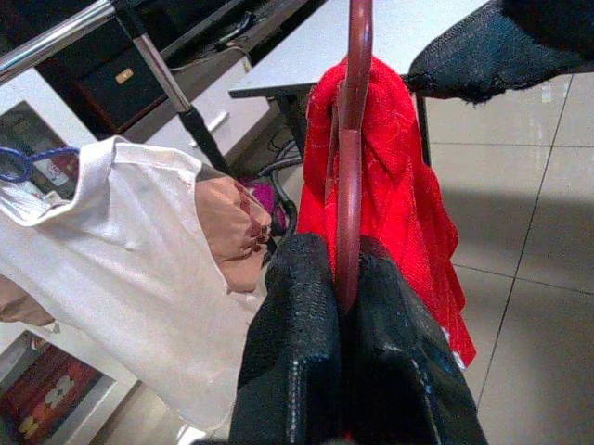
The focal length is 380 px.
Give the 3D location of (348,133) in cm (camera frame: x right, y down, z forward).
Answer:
(1.0, -1.9, 7.6)

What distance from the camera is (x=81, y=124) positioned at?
33.42 inches

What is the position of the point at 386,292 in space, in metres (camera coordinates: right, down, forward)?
(0.015, 0.012, 0.067)

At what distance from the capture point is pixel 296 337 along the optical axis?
0.197 ft

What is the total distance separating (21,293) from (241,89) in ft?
1.437

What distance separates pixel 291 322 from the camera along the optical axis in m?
0.062

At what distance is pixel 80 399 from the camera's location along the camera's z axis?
3.435 ft

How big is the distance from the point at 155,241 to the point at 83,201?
0.340ft

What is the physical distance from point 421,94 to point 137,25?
48.0 centimetres

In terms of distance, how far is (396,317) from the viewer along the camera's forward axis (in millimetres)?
62

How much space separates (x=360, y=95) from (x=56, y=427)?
1.273 metres

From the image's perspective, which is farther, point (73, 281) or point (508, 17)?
point (73, 281)

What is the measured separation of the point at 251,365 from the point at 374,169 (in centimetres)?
6.8

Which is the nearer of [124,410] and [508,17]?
[508,17]

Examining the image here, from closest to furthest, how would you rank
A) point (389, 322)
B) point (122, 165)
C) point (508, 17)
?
point (389, 322) < point (508, 17) < point (122, 165)

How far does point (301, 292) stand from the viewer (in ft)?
0.223

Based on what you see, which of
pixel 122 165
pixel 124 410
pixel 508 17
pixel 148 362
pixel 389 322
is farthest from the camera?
pixel 124 410

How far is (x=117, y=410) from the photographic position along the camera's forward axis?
1.139m

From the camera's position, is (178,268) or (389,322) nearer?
(389,322)

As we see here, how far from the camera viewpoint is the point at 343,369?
0.220ft

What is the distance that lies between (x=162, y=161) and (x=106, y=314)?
247 millimetres

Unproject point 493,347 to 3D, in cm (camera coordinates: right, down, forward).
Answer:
(46.0, 28.9, 88.6)

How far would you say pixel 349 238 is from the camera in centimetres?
6.9
